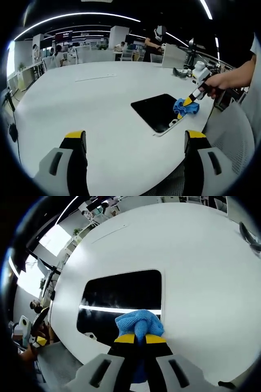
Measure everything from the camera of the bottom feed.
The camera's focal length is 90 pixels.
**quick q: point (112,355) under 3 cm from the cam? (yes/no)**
No

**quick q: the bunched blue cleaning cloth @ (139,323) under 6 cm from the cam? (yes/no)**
No

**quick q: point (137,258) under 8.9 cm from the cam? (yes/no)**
No

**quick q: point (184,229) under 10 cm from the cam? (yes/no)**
No

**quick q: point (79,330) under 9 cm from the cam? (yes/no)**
No

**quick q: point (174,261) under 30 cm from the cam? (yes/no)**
Yes

